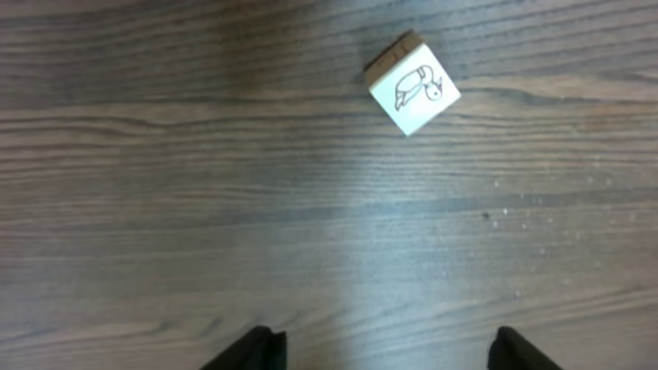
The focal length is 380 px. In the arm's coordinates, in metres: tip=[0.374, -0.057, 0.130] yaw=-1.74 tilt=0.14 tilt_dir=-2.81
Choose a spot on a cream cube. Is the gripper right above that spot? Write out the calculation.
Cream cube: at (410, 84)
Where the gripper would land: (356, 137)
Error right in the picture ≈ 0.023 m
Error up in the picture ≈ 0.036 m
Picture right, in the arm's axes = (cos(yaw), sin(yaw)) = (cos(-1.74), sin(-1.74)) = (-0.168, -0.986)
Picture up, in the arm's axes = (-sin(yaw), cos(yaw)) = (0.986, -0.168)
Move = error right * picture right + error up * picture up = 0.023 * (-0.168, -0.986) + 0.036 * (0.986, -0.168) = (0.032, -0.029) m
Goal = tip + move = (0.374, -0.057) + (0.032, -0.029) = (0.406, -0.086) m
Length of the move = sqrt(0.032^2 + (-0.029)^2) = 0.043 m
Lined up (within 0.02 m)? 0.043 >= 0.02, so no
